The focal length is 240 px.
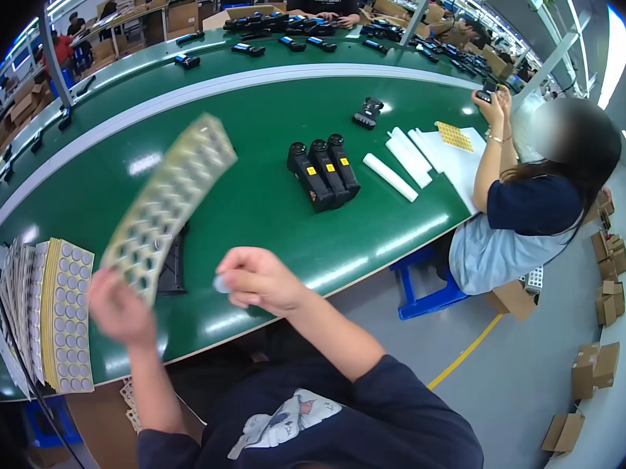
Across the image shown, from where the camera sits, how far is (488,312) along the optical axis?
132.2 cm

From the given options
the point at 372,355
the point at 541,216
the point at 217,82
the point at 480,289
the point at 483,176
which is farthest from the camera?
the point at 480,289

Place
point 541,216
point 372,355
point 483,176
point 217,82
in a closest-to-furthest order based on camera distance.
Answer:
point 372,355 → point 541,216 → point 483,176 → point 217,82

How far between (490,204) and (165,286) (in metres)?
0.80

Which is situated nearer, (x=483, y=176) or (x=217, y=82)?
(x=483, y=176)

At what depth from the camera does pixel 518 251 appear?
535 mm

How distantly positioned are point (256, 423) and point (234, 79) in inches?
37.64

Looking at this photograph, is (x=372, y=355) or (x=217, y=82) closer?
(x=372, y=355)

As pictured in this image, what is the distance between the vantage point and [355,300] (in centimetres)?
114.0

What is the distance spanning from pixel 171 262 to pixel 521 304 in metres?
1.68

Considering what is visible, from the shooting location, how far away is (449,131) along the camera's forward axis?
726 mm

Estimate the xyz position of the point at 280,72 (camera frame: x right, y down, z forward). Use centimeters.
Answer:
(-12.9, -60.8, 74.6)

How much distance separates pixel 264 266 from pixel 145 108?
709mm

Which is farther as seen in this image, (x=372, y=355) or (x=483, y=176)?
(x=483, y=176)

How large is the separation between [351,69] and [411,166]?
0.66m

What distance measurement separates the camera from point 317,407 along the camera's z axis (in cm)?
28.6

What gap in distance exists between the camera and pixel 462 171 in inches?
26.43

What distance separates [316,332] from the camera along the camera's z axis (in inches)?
13.48

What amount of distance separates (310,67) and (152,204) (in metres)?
0.88

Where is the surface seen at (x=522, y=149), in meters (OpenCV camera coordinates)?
(1.034, -0.440, 0.791)

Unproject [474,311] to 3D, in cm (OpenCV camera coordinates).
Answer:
(107.0, 50.6, 126.7)

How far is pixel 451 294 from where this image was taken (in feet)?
2.83

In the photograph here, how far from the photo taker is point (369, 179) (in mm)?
596
